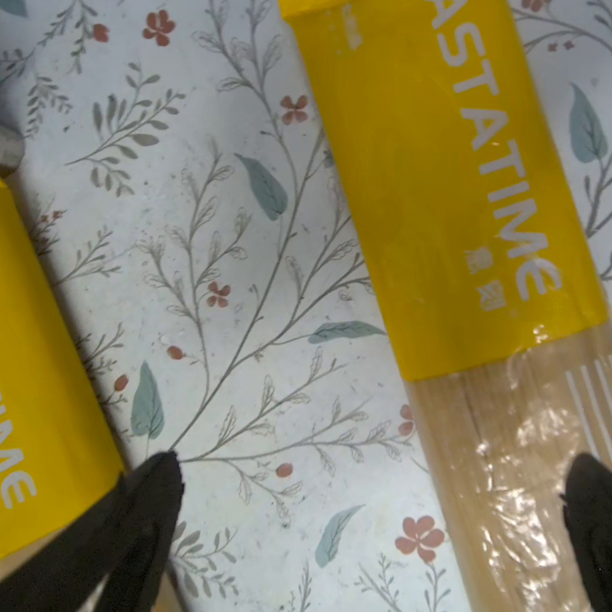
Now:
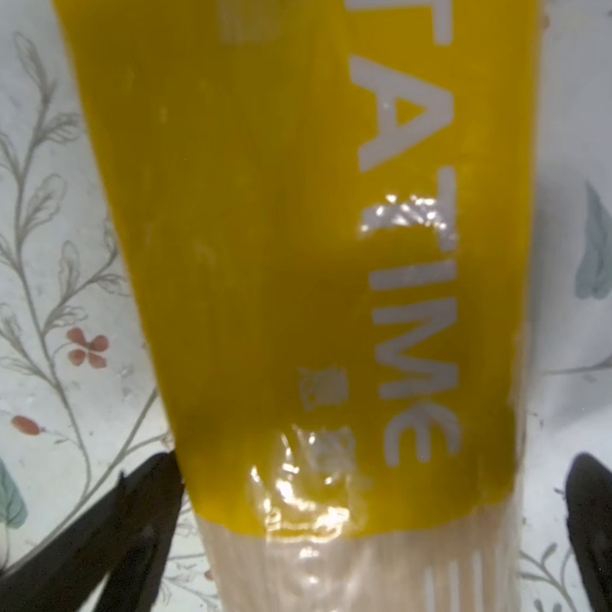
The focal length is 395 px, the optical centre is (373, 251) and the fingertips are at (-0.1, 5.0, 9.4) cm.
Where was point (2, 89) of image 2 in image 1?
[196, 159]
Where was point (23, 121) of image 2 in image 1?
[204, 173]
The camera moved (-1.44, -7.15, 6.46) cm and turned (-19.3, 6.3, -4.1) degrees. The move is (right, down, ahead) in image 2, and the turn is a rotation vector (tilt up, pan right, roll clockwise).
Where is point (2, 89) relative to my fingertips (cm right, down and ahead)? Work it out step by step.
Match in image 1: (196, 159)
Lens distortion: small
Corrected for the turn = (196, 159) rotated by (19.3, -6.3, 4.1) degrees = (119, -30)
Parallax in y = -30 − 89 = -119 px
Pixels from centre = -30 − 251 = -281 px
Depth = (focal length × move down − pixels from centre × move ahead) / parallax = (395 × (-7.15) − (-281) × 6.46) / (-119) = (-2824.25 − (-1815.26)) / (-119) = -1008.99 / (-119) = 8.5 cm
Right of the camera ≈ -8.0 cm
Down from the camera ≈ -3.2 cm
Offset = (right, down, depth) − fingertips = (-8.0, -3.2, 8.5) − (-0.1, 5.0, 9.4) = (-7.9, -8.2, -0.9) cm
If I closed now, would that point be between the fingertips? no
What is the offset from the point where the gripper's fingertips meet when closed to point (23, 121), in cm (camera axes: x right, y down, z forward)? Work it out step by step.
Match in image 1: (204, 173)
Lens distortion: small
Corrected for the turn = (204, 173) rotated by (19.3, -6.3, 4.1) degrees = (132, -9)
Parallax in y = -9 − 121 = -130 px
Pixels from centre = -9 − 251 = -260 px
Depth = (focal length × move down − pixels from centre × move ahead) / parallax = (395 × (-7.15) − (-260) × 6.46) / (-130) = (-2824.25 − (-1679.6)) / (-130) = -1144.65 / (-130) = 8.8 cm
Right of the camera ≈ -7.8 cm
Down from the camera ≈ -2.7 cm
Offset = (right, down, depth) − fingertips = (-7.8, -2.7, 8.8) − (-0.1, 5.0, 9.4) = (-7.7, -7.7, -0.6) cm
If I closed now, would that point be between the fingertips? no
